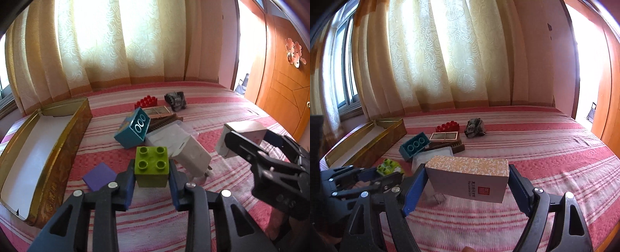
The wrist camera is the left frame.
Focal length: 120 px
Question: Which lies at the greater depth: the purple block at (x=99, y=176) or the teal brick at (x=132, y=129)?
Answer: teal brick

Question: Which lies at the greater depth: the red brick at (x=146, y=102) or the green toy brick at (x=152, y=167)?
Answer: red brick

Question: The green toy brick at (x=152, y=167) width (inches)?
Answer: 1.2

